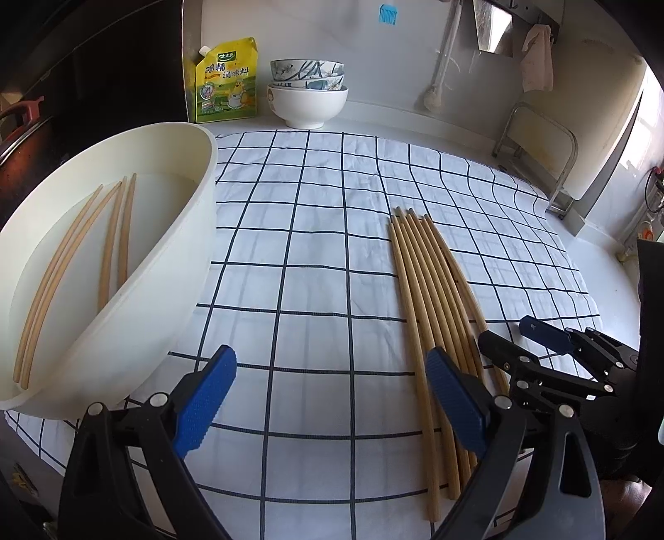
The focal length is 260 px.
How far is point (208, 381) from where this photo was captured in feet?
0.268

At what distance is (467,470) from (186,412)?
0.498 ft

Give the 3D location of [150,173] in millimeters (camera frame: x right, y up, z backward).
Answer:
(-200, 116, -210)

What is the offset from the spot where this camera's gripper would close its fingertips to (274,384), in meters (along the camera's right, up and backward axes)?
(-0.032, -0.025, -0.003)

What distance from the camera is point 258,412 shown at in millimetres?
122

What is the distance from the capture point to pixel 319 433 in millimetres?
119

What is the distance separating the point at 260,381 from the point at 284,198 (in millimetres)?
171

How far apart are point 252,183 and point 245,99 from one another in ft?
0.898

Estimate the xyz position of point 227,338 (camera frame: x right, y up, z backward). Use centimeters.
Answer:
(-6.5, -3.7, -14.7)

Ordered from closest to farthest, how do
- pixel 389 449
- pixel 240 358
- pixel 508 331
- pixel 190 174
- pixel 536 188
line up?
pixel 389 449 < pixel 240 358 < pixel 508 331 < pixel 190 174 < pixel 536 188

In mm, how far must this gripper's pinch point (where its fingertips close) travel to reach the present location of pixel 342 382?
27

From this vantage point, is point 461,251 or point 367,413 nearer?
point 367,413

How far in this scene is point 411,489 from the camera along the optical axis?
0.330 feet

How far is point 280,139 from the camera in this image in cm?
30.2

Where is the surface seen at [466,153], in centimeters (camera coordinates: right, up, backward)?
(27.8, 25.8, -42.6)

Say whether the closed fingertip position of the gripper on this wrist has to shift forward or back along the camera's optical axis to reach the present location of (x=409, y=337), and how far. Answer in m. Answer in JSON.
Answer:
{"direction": "forward", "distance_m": 0.031}

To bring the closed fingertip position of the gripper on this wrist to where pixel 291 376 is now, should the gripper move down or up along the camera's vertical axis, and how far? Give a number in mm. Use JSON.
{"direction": "down", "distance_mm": 21}

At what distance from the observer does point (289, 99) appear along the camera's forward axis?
303 millimetres

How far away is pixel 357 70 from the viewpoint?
1.182 ft

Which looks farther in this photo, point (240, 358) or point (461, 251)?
point (461, 251)

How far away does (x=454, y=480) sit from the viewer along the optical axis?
0.100 meters

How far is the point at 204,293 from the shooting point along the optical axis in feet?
0.541

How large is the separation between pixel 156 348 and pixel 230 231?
124mm

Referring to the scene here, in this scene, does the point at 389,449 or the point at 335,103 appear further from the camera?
the point at 335,103

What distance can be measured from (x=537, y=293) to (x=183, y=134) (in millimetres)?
385

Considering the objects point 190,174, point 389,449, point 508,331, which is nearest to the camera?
point 389,449

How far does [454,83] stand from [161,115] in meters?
0.576
